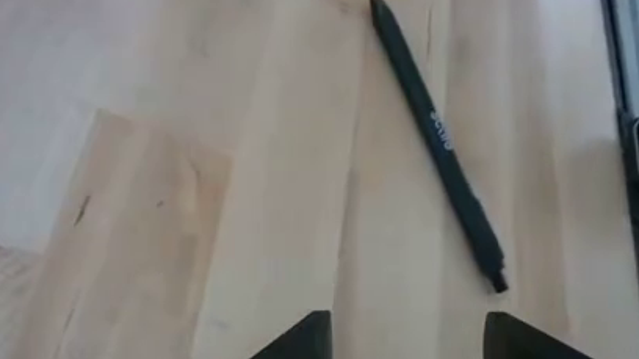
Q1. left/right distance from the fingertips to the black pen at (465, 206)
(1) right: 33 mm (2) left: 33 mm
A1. (1) right: 33 mm

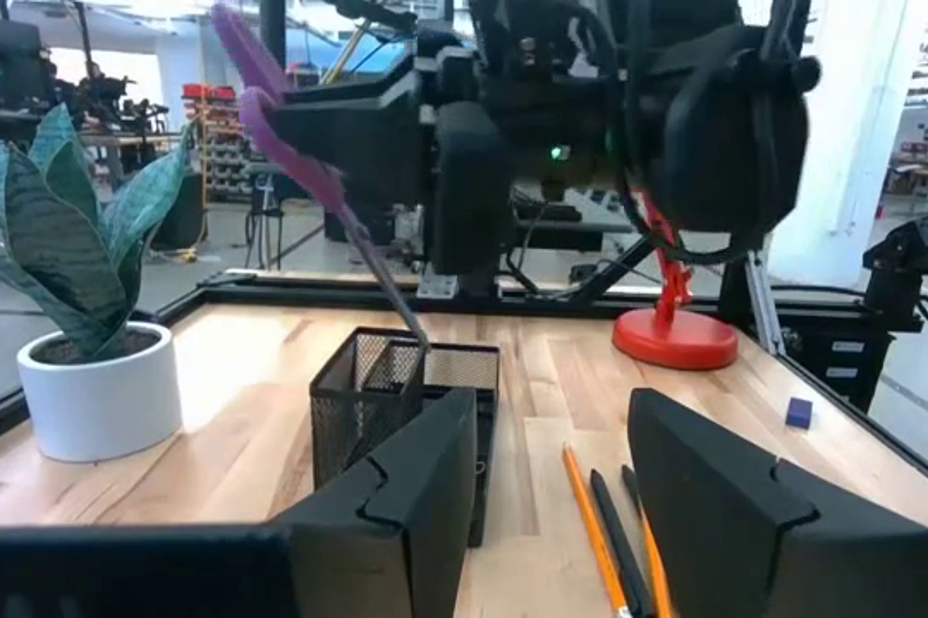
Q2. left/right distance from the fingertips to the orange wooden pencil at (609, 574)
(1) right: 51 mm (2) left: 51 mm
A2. (1) right: 51 mm

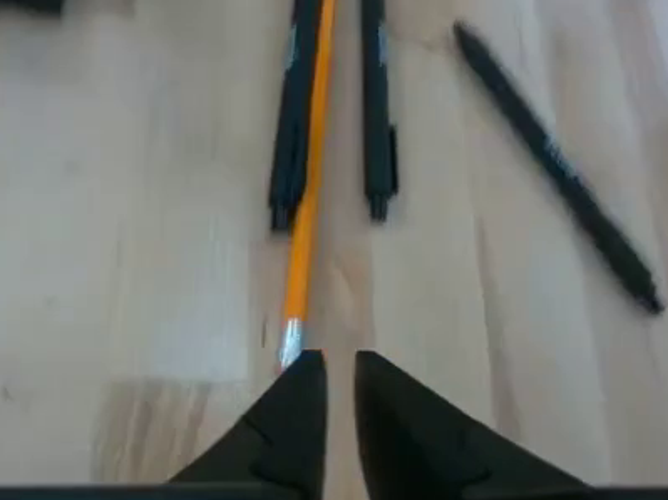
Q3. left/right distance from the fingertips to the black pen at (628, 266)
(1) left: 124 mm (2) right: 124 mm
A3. (2) right: 124 mm

